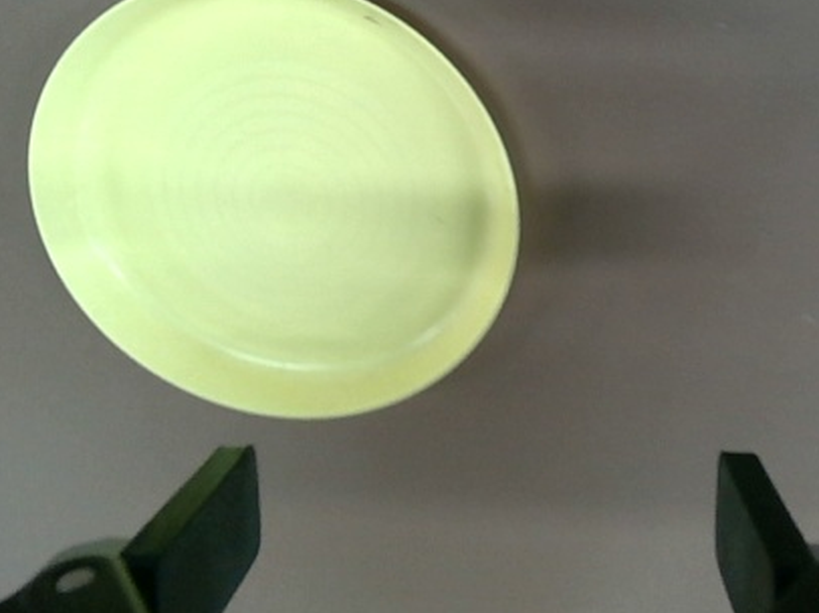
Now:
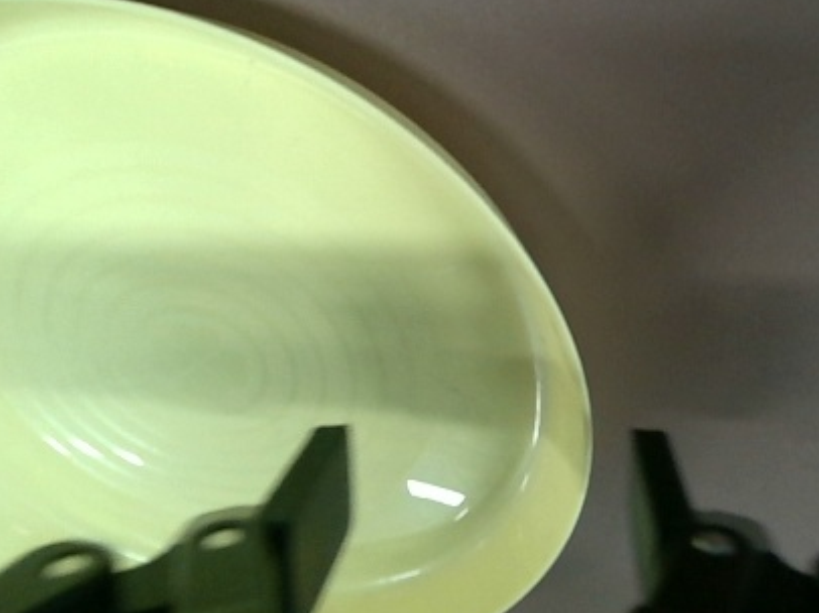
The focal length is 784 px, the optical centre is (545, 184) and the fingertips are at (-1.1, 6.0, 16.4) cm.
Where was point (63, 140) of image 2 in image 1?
[243, 56]
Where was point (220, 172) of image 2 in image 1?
[327, 81]
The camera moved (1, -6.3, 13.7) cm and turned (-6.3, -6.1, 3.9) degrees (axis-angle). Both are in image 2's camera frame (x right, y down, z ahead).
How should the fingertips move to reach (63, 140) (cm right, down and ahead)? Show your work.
Same point in image 1: (243, 56)
Lens distortion: small
With the camera's turn undone = (243, 56) rotated by (6.3, 6.1, -3.9) degrees = (319, -10)
Disparity in x = 319 - 63 = 256 px
Pixels from centre = 319 - 545 = -226 px
Depth = (focal length × move right - pixels from centre × move ahead) / disparity = (784 × 1 - (-226) × 13.7) / 256 = (784 - (-3096.2)) / 256 = 3880.2 / 256 = 15.2 cm
Right of the camera ≈ -9.5 cm
Down from the camera ≈ -0.9 cm
Offset = (right, down, depth) - fingertips = (-9.5, -0.9, 15.2) - (-1.1, 6.0, 16.4) = (-8.4, -6.9, -1.2) cm
Would the fingertips close on that exact spot? no
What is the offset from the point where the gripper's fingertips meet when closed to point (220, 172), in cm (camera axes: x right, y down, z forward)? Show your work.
Same point in image 1: (327, 81)
Lens distortion: small
With the camera's turn undone = (327, 81) rotated by (6.3, 6.1, -3.9) degrees = (402, 8)
Disparity in x = 402 - 220 = 182 px
Pixels from centre = 402 - 545 = -143 px
Depth = (focal length × move right - pixels from centre × move ahead) / disparity = (784 × 1 - (-143) × 13.7) / 182 = (784 - (-1959.1)) / 182 = 2743.1 / 182 = 15.1 cm
Right of the camera = (x - centre x) × depth / focal length = (220 - 545) × 15.1 / 784 = -6.3 cm
Down from the camera = (y - centre y) × depth / focal length = (172 - 184) × 15.1 / 784 = -0.2 cm
Offset = (right, down, depth) - fingertips = (-6.3, -0.2, 15.1) - (-1.1, 6.0, 16.4) = (-5.2, -6.2, -1.3) cm
Would the fingertips close on that exact spot? no
